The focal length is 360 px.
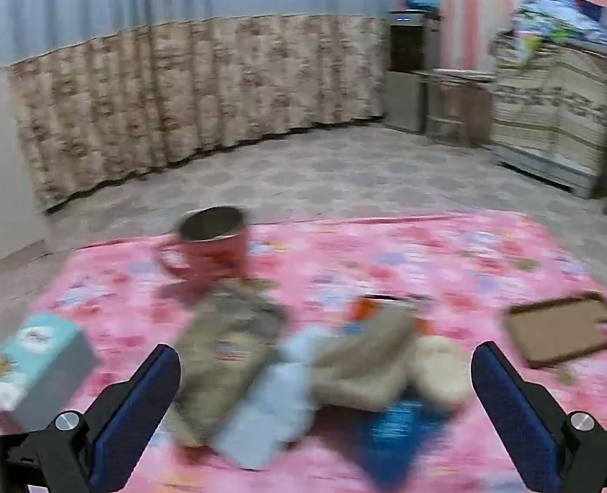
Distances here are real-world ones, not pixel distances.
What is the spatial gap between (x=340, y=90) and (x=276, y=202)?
1507mm

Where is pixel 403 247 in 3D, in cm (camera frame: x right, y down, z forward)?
(11.9, 0.1, 41.4)

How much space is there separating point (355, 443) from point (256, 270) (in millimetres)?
223

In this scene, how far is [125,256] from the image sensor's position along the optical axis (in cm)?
43.4

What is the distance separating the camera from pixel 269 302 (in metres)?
0.262

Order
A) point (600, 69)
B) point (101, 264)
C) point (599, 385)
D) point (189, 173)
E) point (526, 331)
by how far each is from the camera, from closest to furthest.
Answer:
point (599, 385) < point (526, 331) < point (101, 264) < point (600, 69) < point (189, 173)

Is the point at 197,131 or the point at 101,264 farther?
the point at 197,131

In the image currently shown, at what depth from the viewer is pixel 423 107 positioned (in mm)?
2530

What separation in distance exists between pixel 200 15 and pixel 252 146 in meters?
1.012

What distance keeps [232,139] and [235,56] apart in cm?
58.5

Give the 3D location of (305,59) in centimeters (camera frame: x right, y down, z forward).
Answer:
(-0.2, -139.2, 240.2)

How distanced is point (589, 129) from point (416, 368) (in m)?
2.029

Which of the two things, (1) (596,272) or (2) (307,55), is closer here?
(1) (596,272)

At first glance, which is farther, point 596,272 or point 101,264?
point 596,272

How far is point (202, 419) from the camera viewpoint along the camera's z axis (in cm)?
21.3

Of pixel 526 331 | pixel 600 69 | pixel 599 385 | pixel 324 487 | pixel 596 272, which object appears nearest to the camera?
pixel 324 487

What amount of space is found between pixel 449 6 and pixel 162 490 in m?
3.117

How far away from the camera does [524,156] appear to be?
1822 millimetres

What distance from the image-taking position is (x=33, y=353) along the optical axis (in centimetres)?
22.7

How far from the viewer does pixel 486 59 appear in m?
2.150

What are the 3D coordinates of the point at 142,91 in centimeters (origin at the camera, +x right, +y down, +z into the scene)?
(-98.2, -92.6, 184.8)

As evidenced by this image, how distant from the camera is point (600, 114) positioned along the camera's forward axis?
1316 mm

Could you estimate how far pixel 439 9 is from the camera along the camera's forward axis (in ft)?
7.305
